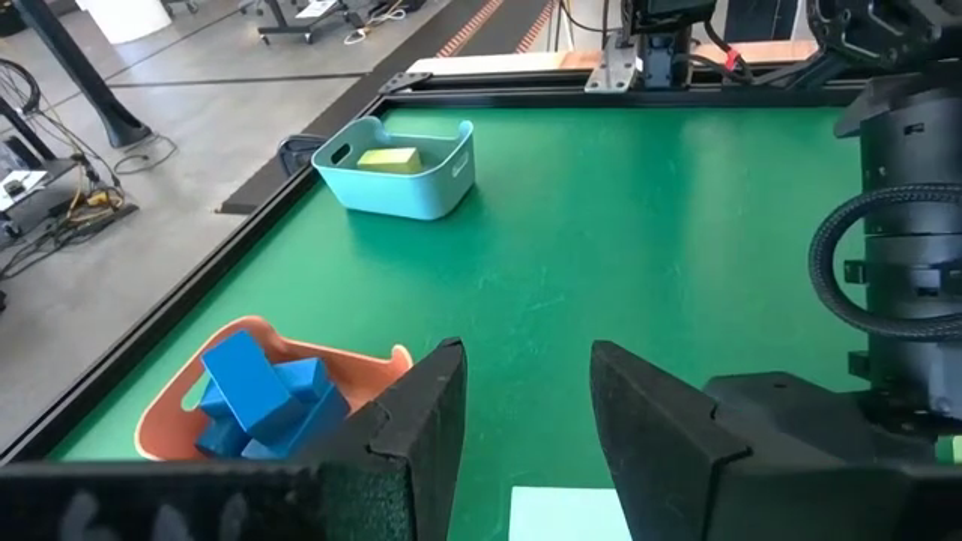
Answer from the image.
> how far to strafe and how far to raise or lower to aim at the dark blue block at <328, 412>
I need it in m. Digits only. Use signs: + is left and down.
+0.110, +0.132
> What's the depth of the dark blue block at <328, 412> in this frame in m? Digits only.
0.308
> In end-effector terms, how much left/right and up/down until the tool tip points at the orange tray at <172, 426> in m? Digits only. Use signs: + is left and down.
+0.203, +0.133
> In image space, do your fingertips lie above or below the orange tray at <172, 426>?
above
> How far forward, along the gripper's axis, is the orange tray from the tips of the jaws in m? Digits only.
0.149
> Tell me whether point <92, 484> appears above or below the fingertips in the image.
below
